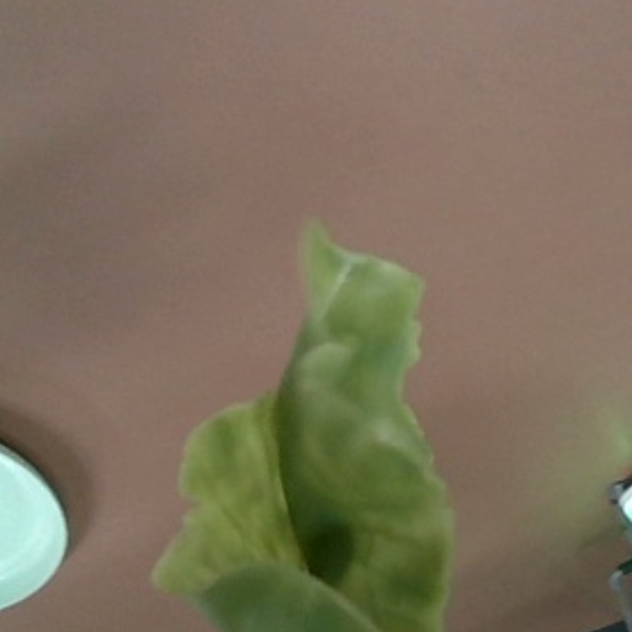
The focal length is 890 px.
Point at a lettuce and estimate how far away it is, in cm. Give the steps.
Location: (310, 548)
Edge pixels: (181, 481), (446, 491)
Size in the image = √((446 - 181)² + (491 - 481)²) = 265 px
Real size ≈ 4.0 cm
Depth = focal length · real size / size in the image = 890 · 4.0 / 265 = 13.4 cm
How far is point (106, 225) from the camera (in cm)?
51.0
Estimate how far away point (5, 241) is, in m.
0.507
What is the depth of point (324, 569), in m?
0.130
